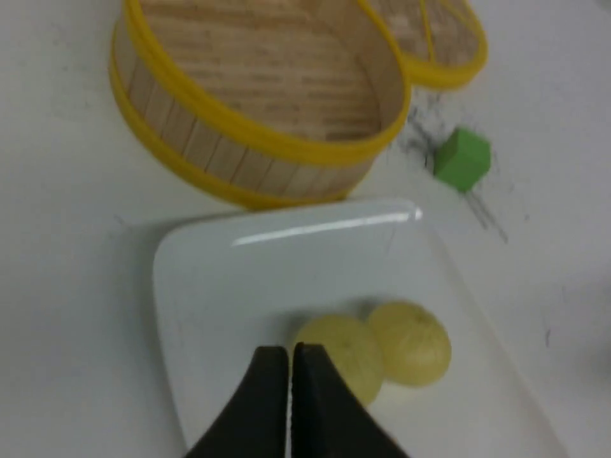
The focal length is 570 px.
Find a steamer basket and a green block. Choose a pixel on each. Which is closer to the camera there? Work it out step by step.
Steamer basket: pixel (260, 83), depth ≈ 44.2 cm
Green block: pixel (464, 153), depth ≈ 49.1 cm
Depths: 44.2 < 49.1
Closer: steamer basket
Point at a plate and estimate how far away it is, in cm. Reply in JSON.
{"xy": [260, 271], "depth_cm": 37.3}
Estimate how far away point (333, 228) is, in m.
0.418
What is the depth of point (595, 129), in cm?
72.6
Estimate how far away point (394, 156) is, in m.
0.521
